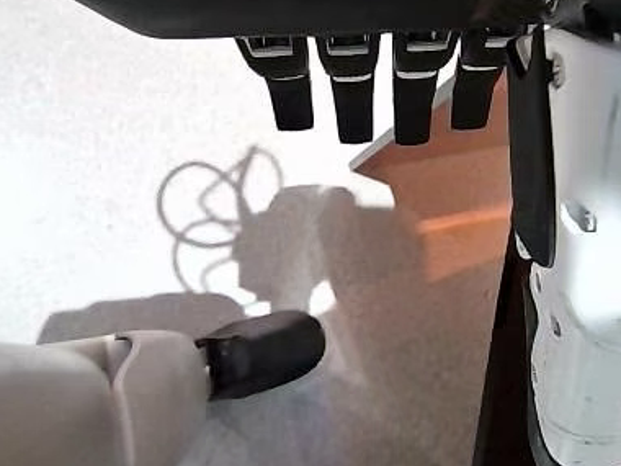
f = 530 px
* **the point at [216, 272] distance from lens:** 51.2 centimetres
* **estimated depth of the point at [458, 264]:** 53.4 centimetres
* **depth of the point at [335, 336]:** 51.1 centimetres
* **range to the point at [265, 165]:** 53.6 centimetres
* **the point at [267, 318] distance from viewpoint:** 48.7 centimetres
